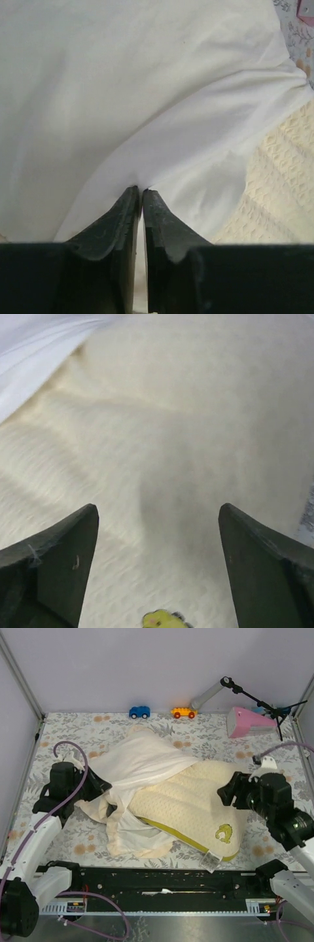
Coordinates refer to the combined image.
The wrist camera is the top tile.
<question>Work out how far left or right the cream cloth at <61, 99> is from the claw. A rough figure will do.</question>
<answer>left: 6 centimeters</answer>
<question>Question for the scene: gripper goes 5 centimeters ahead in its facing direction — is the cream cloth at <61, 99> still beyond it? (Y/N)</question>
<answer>Y</answer>
